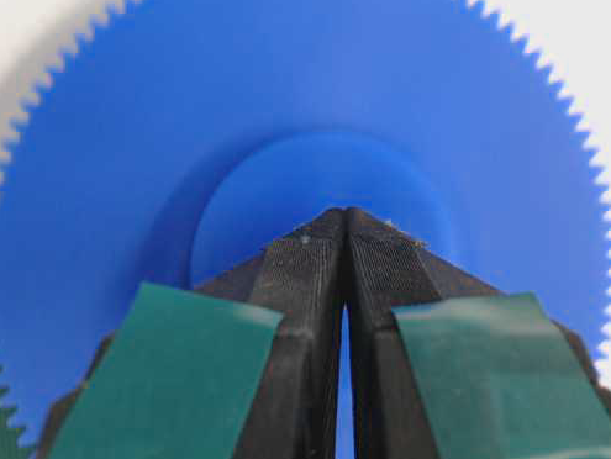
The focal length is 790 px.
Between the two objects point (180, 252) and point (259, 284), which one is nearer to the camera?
point (259, 284)

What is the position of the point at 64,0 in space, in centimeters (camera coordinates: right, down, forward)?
(-5.8, -5.5, 18.8)

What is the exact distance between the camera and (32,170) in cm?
17.0

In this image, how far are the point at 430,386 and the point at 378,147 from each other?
10.5 centimetres

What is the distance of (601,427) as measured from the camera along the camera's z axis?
6.9 centimetres

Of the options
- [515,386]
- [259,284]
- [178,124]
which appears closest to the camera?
[515,386]

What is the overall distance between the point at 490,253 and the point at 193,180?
2.73 inches

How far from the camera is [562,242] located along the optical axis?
0.182m

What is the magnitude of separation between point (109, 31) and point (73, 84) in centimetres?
1.4

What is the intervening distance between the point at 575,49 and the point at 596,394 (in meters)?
0.155

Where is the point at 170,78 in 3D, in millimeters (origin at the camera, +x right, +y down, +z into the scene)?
(-29, -33, 170)

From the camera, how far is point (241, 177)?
0.563ft

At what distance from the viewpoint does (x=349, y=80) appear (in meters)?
0.174

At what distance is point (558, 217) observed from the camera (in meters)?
0.181

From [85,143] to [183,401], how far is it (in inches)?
4.26

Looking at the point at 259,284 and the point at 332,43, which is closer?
the point at 259,284

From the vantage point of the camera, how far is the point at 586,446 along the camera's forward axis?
6.7 centimetres

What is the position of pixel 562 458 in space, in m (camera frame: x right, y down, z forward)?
(0.022, 0.019, 0.066)

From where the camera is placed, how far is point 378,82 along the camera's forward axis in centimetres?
17.4

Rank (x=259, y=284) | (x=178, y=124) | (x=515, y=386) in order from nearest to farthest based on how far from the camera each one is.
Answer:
(x=515, y=386) < (x=259, y=284) < (x=178, y=124)

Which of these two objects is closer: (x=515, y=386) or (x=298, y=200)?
(x=515, y=386)

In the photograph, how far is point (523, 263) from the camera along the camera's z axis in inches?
7.13
